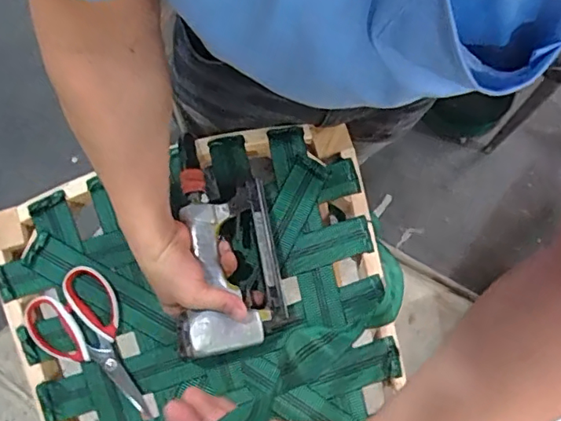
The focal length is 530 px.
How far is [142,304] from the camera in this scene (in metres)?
0.62

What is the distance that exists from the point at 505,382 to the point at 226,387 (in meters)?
0.36

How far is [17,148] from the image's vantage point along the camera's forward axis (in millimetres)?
1579

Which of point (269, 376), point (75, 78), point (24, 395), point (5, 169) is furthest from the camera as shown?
point (5, 169)

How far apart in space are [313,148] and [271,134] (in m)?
0.06

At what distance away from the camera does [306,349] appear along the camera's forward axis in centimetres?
51.8

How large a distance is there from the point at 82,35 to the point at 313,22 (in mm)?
180

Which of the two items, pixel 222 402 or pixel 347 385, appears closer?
pixel 222 402

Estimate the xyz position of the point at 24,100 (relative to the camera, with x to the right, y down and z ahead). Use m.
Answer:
(-0.763, -0.330, 1.567)

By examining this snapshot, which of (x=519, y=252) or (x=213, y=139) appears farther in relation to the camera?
(x=519, y=252)

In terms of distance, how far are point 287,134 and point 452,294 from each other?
2.887 feet

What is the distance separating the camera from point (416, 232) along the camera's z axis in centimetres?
139.9

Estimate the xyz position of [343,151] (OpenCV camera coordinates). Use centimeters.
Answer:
(8.1, -7.6, 67.0)

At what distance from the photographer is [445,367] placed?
1.230 feet

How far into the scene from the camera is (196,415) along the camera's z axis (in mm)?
418

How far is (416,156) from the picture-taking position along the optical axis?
1.44 metres

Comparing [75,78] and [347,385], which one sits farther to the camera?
[347,385]

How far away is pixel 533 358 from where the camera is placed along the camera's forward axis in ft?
1.09

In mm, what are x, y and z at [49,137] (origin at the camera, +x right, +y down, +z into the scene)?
(-706, -222, 1607)

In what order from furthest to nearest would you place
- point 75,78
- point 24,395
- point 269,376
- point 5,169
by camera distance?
1. point 5,169
2. point 24,395
3. point 269,376
4. point 75,78

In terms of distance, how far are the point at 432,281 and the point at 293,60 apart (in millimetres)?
1099

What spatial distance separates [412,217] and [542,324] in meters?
1.10

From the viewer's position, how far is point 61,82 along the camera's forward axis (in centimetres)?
41.5
